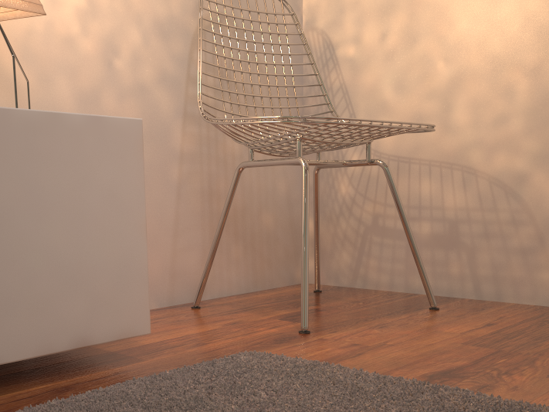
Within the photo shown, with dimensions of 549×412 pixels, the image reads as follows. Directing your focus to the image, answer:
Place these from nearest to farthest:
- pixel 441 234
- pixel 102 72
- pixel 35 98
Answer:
pixel 35 98 → pixel 102 72 → pixel 441 234

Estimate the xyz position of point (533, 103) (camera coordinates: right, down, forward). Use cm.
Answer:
(66, -26, 182)

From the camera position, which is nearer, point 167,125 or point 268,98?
point 167,125

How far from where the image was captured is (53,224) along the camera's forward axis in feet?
3.59

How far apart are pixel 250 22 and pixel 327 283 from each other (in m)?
0.85

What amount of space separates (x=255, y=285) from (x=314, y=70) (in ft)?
2.19

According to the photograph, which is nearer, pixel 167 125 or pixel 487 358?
pixel 487 358

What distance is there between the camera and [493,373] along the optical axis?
1134 millimetres

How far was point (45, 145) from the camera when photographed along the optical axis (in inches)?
42.8

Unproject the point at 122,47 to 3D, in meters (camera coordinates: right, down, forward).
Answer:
(-0.38, -0.39, 1.76)

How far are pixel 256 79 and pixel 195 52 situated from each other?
25 centimetres

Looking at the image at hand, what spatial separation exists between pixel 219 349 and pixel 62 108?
2.31ft

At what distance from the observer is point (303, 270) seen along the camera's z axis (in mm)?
1517

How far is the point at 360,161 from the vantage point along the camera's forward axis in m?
1.81

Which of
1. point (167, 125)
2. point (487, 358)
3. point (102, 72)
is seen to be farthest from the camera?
point (167, 125)

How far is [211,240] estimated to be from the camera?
1.99 m

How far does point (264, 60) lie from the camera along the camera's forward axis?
2.16 meters

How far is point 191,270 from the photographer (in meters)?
1.93

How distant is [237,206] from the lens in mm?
2073

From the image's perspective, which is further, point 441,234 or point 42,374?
point 441,234

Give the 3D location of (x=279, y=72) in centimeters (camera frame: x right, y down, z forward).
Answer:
(2, -42, 222)

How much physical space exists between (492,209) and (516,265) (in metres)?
0.16

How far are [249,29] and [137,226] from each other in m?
0.93
